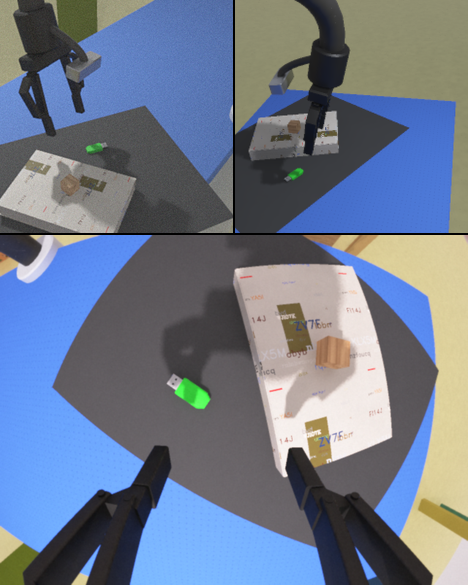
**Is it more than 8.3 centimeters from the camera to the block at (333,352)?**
Yes

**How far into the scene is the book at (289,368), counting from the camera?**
18 centimeters

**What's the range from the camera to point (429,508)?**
115 centimeters

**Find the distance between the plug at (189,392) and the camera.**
19 centimeters

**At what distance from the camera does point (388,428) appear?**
19 centimeters

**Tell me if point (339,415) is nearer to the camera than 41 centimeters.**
Yes

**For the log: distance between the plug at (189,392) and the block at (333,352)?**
13 centimeters

